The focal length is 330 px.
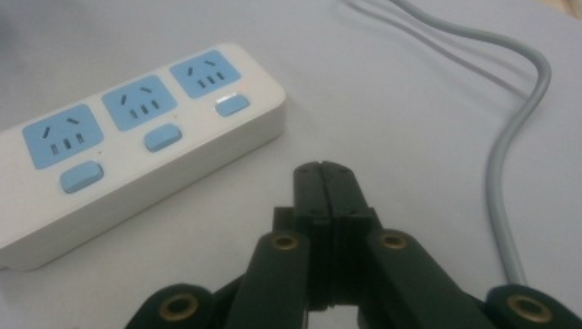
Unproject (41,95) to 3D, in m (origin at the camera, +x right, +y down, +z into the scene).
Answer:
(-0.176, -0.049, 0.230)

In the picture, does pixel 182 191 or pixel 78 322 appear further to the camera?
pixel 182 191

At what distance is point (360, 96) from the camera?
0.234m

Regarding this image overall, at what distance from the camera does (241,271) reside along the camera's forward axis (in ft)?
0.539

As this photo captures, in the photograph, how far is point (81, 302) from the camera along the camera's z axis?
6.08 inches

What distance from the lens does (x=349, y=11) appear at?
292 mm

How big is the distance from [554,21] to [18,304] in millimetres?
432

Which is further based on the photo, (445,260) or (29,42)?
(29,42)

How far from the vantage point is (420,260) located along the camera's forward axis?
66mm

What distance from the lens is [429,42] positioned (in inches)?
10.58

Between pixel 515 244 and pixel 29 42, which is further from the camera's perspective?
pixel 29 42

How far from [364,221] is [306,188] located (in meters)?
0.021

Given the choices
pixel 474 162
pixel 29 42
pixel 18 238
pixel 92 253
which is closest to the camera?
pixel 18 238

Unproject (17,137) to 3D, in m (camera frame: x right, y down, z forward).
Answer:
(-0.144, -0.014, 0.171)

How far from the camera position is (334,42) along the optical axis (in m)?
0.267

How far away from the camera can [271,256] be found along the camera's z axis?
68 mm

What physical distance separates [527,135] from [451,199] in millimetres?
79

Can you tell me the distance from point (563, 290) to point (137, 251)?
8.51 inches

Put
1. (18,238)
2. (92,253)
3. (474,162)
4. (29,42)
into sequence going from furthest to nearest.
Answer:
1. (29,42)
2. (474,162)
3. (92,253)
4. (18,238)

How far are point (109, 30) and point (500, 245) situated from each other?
0.321 meters

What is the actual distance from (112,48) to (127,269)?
0.602 feet

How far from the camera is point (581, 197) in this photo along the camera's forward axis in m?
0.191

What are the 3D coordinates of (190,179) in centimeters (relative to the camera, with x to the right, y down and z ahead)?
(-5.7, 0.8, 18.5)
